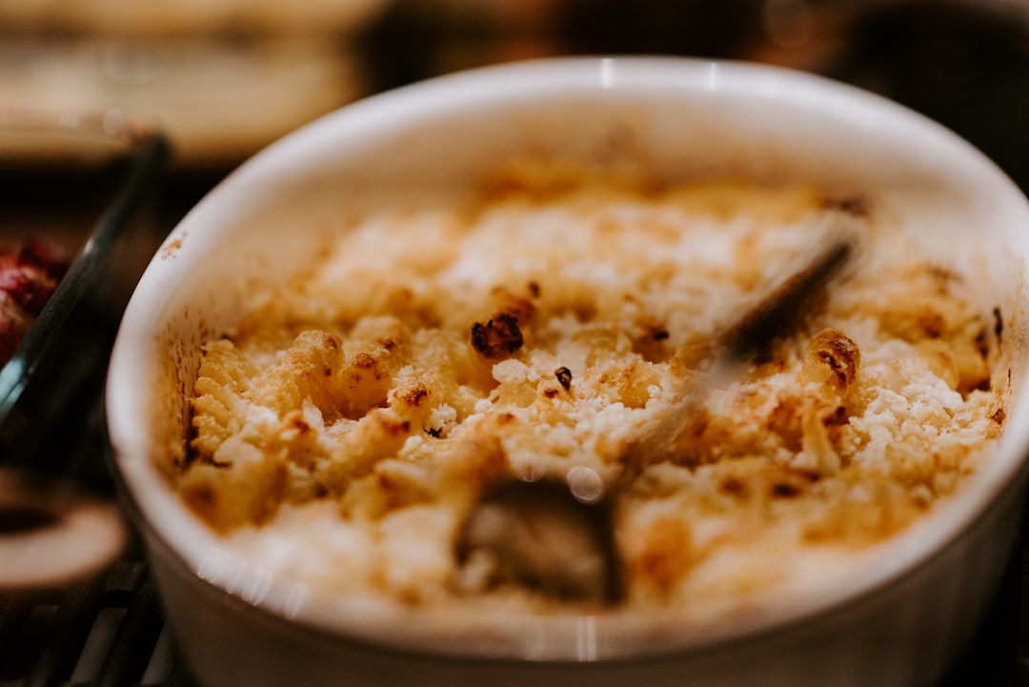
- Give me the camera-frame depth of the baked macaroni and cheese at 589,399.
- 15.2 in
